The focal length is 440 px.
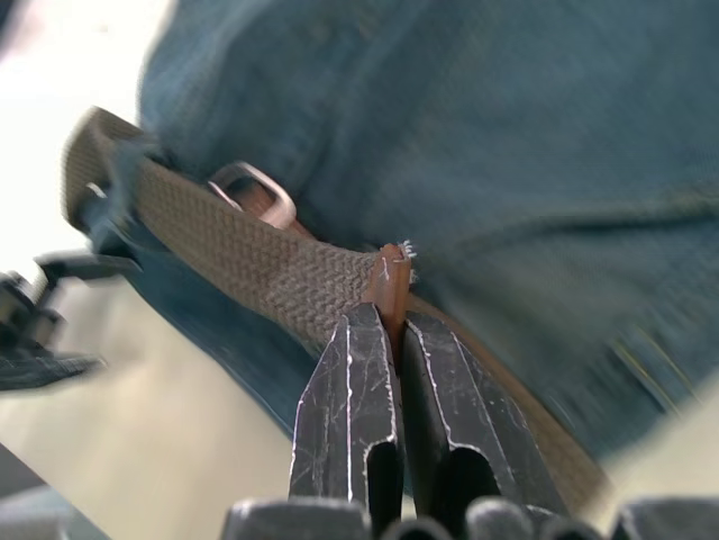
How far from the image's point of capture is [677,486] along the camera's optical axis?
128mm

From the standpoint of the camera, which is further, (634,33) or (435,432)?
(634,33)

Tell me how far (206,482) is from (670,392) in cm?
20.1

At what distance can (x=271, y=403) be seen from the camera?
205 millimetres

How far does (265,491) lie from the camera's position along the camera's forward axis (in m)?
0.197

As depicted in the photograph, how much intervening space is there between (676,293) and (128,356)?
0.919 feet

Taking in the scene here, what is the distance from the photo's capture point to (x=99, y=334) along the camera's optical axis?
29.2cm

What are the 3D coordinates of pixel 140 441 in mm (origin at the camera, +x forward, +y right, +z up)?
(246, -123, -97)

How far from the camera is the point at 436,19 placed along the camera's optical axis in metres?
0.196

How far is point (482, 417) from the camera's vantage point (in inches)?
2.47

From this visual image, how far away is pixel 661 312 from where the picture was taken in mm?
128

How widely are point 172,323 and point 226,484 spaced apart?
9.3 cm

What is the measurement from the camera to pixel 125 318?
284mm

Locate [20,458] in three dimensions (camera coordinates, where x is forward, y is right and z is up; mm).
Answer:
(292, -227, -127)

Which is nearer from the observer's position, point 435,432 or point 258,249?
point 435,432

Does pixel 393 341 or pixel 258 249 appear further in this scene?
pixel 258 249

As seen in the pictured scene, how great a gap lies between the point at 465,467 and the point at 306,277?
0.273 ft
